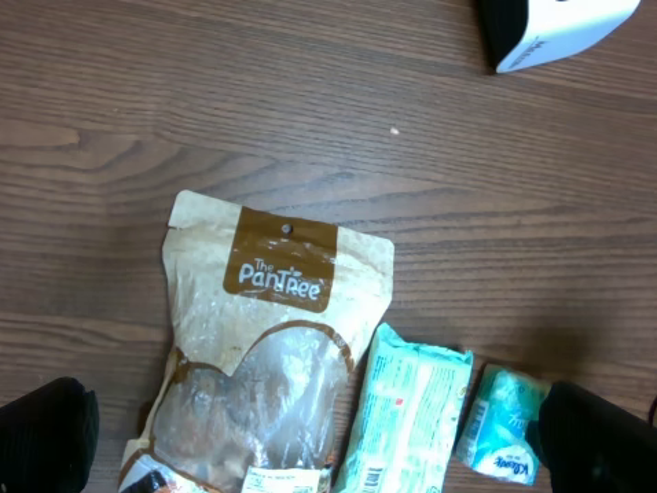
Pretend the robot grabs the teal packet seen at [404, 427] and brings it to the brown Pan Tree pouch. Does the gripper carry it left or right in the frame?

left

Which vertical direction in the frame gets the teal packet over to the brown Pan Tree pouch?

up

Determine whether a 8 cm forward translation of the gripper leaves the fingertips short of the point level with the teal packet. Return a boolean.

true

